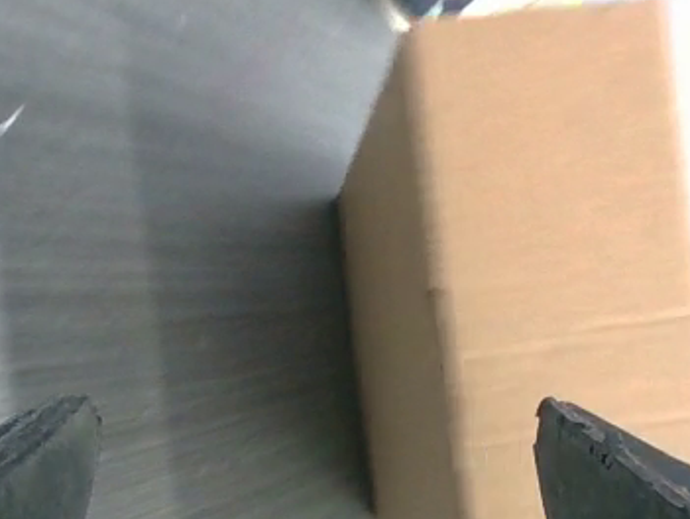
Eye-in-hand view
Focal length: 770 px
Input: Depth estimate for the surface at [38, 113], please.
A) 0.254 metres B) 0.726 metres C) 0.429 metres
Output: A)
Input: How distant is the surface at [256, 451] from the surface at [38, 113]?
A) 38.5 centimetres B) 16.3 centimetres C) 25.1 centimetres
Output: B)
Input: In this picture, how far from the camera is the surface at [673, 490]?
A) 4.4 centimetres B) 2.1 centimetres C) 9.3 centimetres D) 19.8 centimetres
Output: C)
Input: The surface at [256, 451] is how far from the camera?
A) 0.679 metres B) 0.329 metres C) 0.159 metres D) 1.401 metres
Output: B)
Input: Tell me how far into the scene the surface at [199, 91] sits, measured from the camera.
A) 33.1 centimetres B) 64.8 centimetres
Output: A)
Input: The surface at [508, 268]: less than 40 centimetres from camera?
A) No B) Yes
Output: B)
